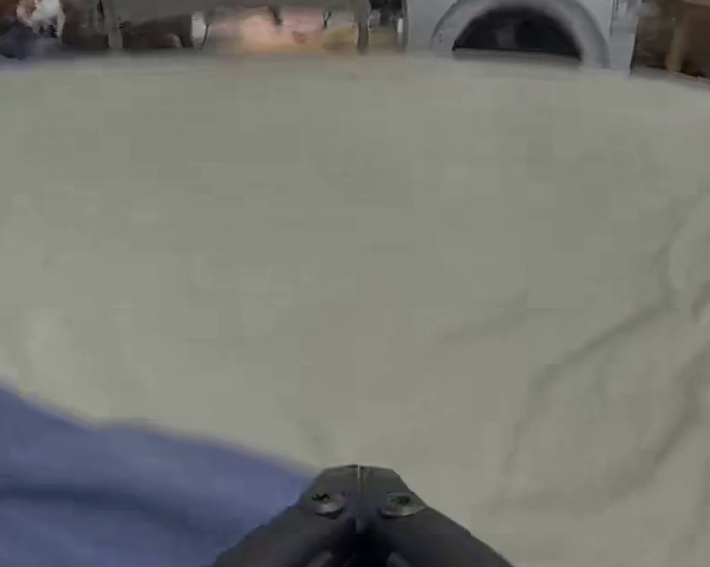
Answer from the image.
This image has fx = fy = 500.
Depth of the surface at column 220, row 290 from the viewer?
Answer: About 0.301 m from the camera.
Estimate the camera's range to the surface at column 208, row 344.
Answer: Approximately 0.266 m.
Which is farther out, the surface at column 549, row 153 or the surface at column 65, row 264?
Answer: Farther: the surface at column 549, row 153
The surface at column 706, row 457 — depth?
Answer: Approximately 0.196 m.
